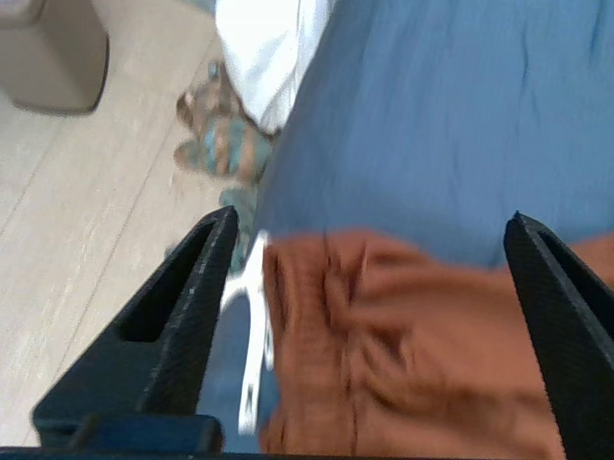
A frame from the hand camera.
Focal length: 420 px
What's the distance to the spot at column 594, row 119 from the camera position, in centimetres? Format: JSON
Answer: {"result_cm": 37}
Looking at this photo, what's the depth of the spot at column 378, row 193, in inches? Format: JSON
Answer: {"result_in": 13}
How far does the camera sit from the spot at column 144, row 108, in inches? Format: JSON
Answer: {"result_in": 37}
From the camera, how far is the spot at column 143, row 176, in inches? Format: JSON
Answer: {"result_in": 36}
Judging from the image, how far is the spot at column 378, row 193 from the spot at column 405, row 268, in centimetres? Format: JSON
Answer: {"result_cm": 7}
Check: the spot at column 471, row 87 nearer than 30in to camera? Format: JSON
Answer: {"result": true}
